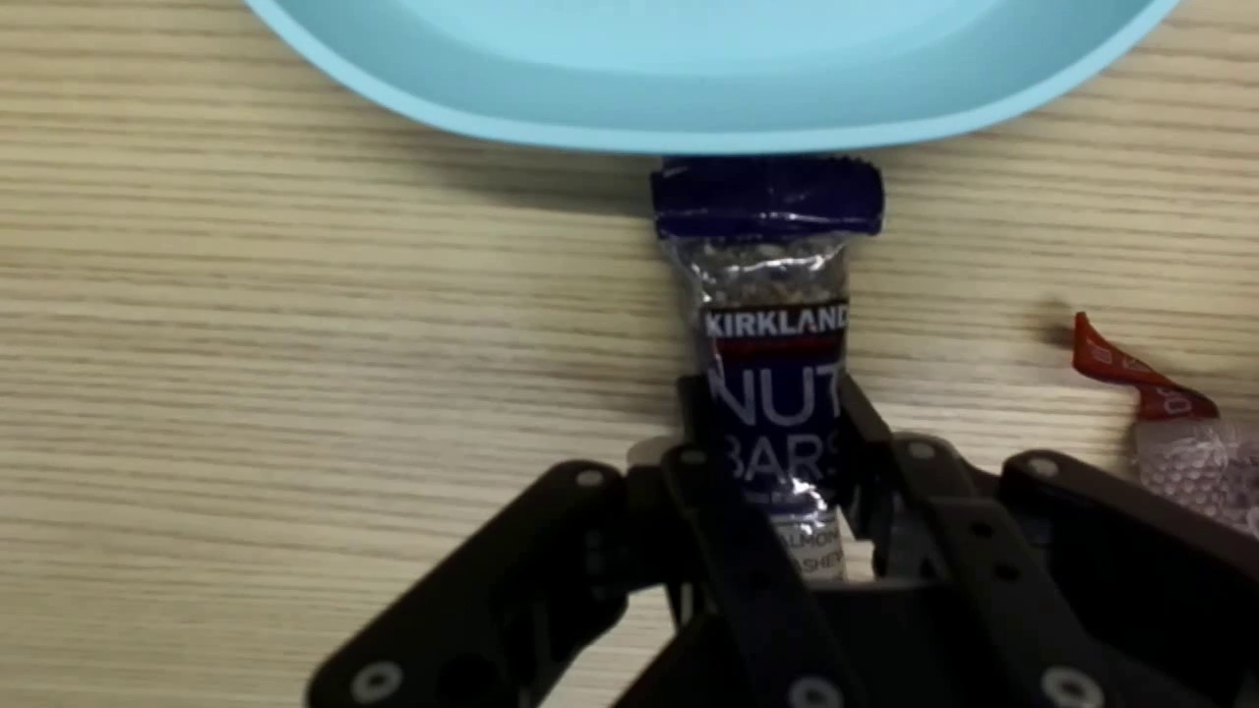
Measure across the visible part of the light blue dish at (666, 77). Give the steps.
Actual size ≈ 13.4 cm
Edge pixels: (333, 77), (1089, 77)
Size in pixels = 1089 − 333 = 756 px
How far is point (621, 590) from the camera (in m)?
0.12
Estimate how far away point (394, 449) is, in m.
0.18
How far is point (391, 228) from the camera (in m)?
0.17
